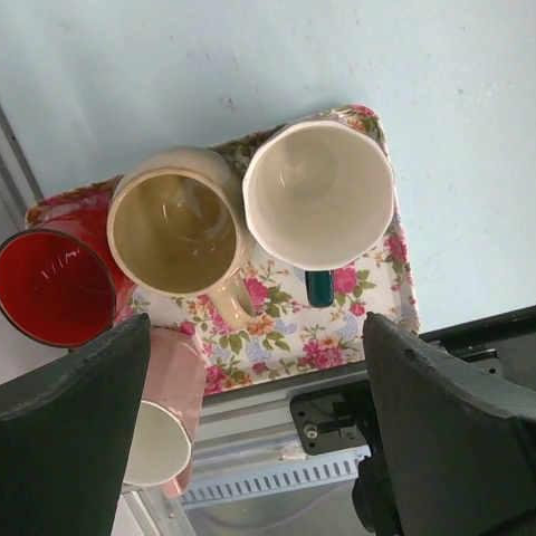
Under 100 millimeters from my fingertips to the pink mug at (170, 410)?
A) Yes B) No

B

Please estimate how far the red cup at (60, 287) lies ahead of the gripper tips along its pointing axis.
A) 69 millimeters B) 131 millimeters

B

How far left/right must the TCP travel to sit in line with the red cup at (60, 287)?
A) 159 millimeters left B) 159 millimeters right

A

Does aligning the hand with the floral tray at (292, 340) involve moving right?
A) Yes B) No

A

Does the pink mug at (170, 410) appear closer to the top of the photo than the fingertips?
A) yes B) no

B

